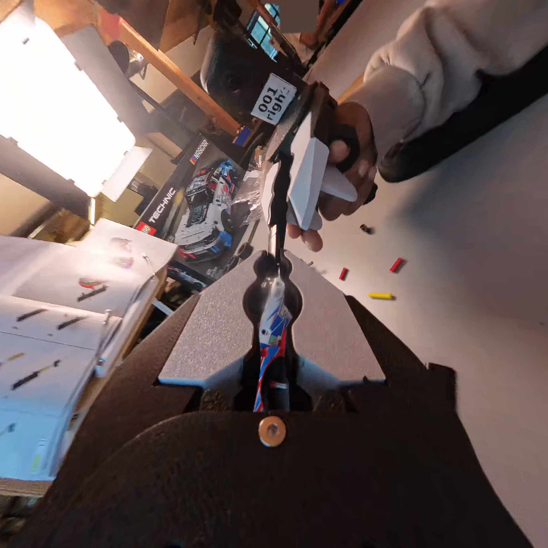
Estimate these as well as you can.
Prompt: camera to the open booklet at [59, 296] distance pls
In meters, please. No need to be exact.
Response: 0.42 meters

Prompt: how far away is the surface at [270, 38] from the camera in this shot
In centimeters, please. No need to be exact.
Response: 424 centimeters

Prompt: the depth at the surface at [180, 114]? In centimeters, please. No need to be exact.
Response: 347 centimeters

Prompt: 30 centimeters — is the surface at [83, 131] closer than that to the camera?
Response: no

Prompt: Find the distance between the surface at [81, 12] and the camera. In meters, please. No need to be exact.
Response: 2.96 meters

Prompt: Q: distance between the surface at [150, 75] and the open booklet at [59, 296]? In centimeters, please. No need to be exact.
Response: 575 centimeters

